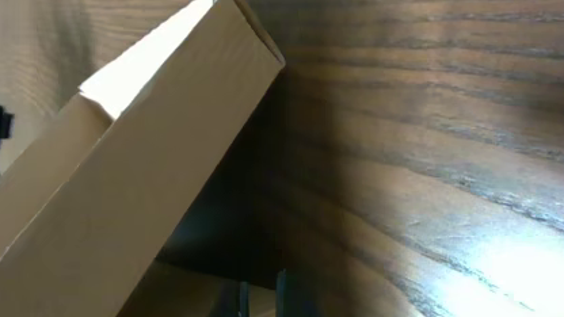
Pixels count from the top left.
The spot at pixel (378, 264) sits 156 mm from the camera.
The 3D distance between the spot at pixel (499, 240) and the spot at pixel (160, 44) comes to 152 mm.
Depth comparison of the spot at pixel (499, 240) and the spot at pixel (160, 44): the farther is the spot at pixel (160, 44).
From the lens, the spot at pixel (515, 249) is about 122 mm away.
The distance of the spot at pixel (378, 264) from the spot at pixel (320, 4) is about 95 mm.
The actual distance between the spot at pixel (515, 249) and the spot at pixel (385, 197) is close to 42 mm.
The spot at pixel (513, 167) is at a depth of 119 mm.
